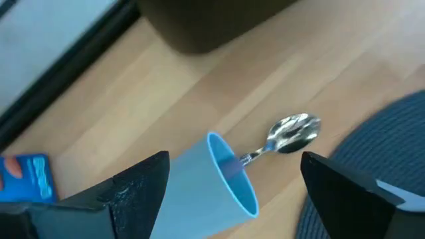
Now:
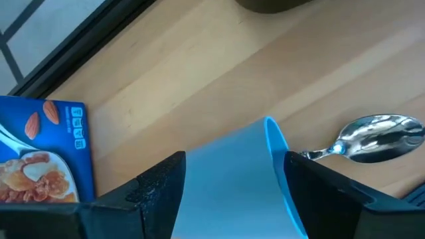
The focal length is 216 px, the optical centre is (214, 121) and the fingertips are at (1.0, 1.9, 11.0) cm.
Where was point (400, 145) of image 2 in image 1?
[303, 136]
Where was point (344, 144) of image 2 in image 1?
[272, 142]
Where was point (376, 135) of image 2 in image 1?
[289, 131]
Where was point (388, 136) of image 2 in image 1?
[293, 131]
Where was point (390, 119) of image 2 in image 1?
[293, 119]
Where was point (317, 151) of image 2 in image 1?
[255, 151]
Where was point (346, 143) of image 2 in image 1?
[273, 140]
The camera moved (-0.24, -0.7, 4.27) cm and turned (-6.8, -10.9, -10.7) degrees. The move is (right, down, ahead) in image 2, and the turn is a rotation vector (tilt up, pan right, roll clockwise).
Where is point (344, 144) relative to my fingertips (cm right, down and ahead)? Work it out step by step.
Same point in image 1: (272, 142)
Lens distortion: small
Corrected for the turn = (272, 142) rotated by (6.8, 10.9, 10.7) degrees = (315, 132)
Disparity in x = 315 - 344 = -29 px
Pixels from centre = 315 - 214 = 101 px
Depth = (focal length * move right - pixels from centre * move ahead) / disparity = (216 * (-0.24) - 101 * 4.27) / (-29) = (-51.84 - 431.27) / (-29) = -483.11 / (-29) = 16.7 cm
Right of the camera ~ 10.2 cm
Down from the camera ~ 1.8 cm
From the fingertips = (right, down, depth) - fingertips = (10.2, 1.8, 16.7) - (1.0, 1.9, 11.0) = (9.2, -0.1, 5.7) cm
Between the fingers? no
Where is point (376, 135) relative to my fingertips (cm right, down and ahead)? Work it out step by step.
Same point in image 1: (289, 131)
Lens distortion: small
Corrected for the turn = (289, 131) rotated by (6.8, 10.9, 10.7) degrees = (337, 124)
Disparity in x = 337 - 376 = -39 px
Pixels from centre = 337 - 214 = 123 px
Depth = (focal length * move right - pixels from centre * move ahead) / disparity = (216 * (-0.24) - 123 * 4.27) / (-39) = (-51.84 - 525.21) / (-39) = -577.05 / (-39) = 14.8 cm
Right of the camera ~ 11.3 cm
Down from the camera ~ 1.0 cm
From the fingertips = (right, down, depth) - fingertips = (11.3, 1.0, 14.8) - (1.0, 1.9, 11.0) = (10.3, -0.9, 3.8) cm
Between the fingers? no
